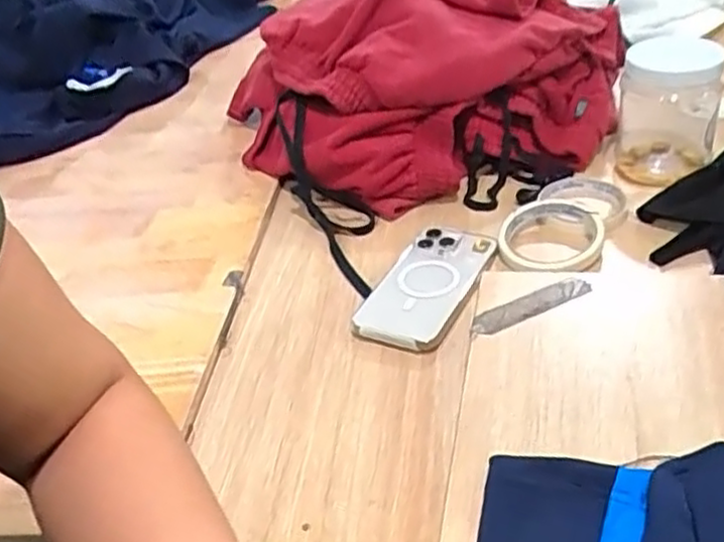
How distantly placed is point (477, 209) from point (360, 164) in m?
0.13

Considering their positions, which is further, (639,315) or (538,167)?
(538,167)

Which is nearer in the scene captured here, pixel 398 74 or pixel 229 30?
pixel 398 74

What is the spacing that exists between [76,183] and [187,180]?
0.14 meters

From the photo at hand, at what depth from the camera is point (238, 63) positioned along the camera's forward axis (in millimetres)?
1198

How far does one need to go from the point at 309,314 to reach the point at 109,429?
0.31 m

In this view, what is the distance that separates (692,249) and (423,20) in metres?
0.35

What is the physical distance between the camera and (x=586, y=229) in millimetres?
677

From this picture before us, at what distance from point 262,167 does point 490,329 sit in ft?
1.32

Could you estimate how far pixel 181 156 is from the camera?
2.948 ft

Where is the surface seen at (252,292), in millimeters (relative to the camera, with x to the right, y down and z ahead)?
(-101, 20, 682)

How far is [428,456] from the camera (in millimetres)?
503

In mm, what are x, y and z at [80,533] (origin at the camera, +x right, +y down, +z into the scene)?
(-123, 115, 322)

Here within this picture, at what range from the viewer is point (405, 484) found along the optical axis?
1.598 ft

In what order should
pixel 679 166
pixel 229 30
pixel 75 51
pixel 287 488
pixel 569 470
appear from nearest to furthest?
pixel 569 470, pixel 287 488, pixel 679 166, pixel 75 51, pixel 229 30

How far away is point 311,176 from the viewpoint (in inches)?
29.91

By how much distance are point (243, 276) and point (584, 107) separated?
1.321ft

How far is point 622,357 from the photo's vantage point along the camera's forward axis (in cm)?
48.9

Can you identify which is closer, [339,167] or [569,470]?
[569,470]

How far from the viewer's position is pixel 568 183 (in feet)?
2.44

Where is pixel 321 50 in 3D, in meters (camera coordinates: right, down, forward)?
(-0.044, -0.241, 0.818)

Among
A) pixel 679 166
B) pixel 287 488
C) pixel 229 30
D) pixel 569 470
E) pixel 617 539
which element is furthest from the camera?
pixel 229 30

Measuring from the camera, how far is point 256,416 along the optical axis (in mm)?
559
